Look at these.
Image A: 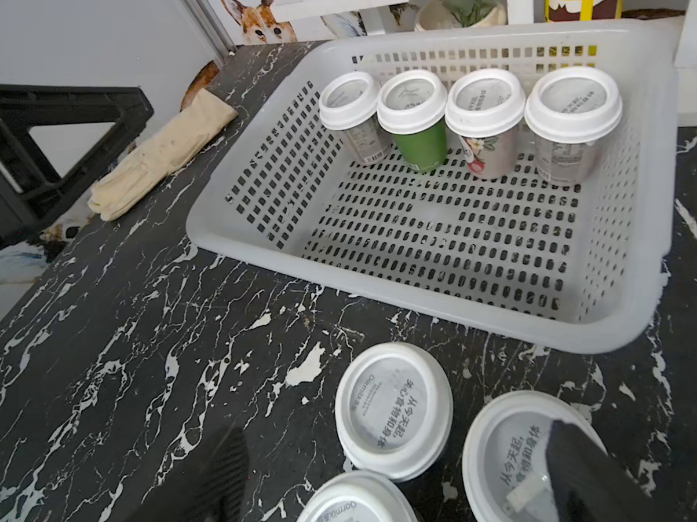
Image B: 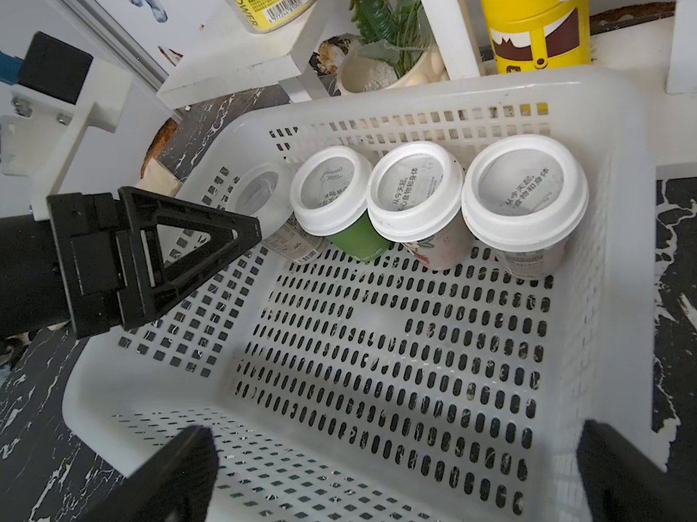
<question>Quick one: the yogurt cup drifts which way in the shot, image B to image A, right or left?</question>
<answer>left</answer>
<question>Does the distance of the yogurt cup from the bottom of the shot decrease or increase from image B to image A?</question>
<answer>decrease</answer>
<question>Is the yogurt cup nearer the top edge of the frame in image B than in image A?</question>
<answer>yes</answer>
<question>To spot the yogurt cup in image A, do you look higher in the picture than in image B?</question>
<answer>no</answer>
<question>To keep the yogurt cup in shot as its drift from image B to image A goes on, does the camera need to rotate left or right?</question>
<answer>left</answer>
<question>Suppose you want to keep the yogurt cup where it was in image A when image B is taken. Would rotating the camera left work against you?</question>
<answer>yes</answer>
